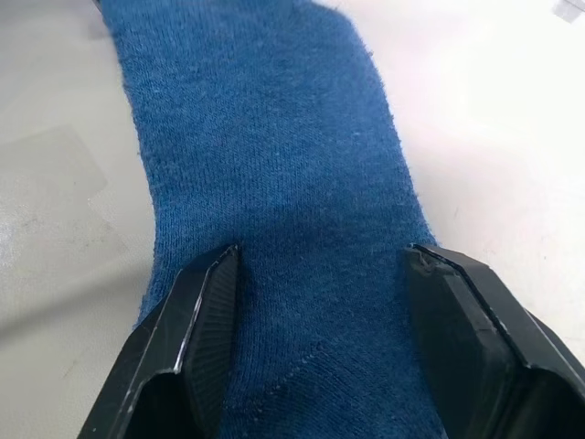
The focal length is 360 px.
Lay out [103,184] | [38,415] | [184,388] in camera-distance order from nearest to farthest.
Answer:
[184,388] < [38,415] < [103,184]

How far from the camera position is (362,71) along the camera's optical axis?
12.4cm

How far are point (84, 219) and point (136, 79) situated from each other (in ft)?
0.157

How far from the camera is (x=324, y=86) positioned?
0.387 ft

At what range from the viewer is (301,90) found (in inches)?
4.55

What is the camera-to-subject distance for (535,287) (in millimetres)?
108

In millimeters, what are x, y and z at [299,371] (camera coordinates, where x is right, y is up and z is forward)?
(3, -37, 85)

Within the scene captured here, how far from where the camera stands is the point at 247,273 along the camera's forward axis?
96mm

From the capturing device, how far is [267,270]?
0.317ft

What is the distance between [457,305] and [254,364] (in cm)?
4.8

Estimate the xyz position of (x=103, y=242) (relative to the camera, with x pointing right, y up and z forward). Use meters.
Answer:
(-0.052, -0.007, 0.101)

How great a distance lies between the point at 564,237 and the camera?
12.0 cm

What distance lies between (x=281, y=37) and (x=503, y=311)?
0.343 ft

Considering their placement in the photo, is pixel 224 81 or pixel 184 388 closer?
pixel 184 388

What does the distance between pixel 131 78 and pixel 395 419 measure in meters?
0.125

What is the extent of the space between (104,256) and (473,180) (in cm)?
12.0

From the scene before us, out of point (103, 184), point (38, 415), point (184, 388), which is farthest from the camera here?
point (103, 184)

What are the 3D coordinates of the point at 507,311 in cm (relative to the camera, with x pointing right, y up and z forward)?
(4.0, -1.7, 6.4)

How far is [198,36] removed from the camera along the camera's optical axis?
0.115 meters

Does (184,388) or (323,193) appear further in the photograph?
(323,193)

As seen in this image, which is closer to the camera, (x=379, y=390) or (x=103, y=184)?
(x=379, y=390)

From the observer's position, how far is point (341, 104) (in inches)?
4.61
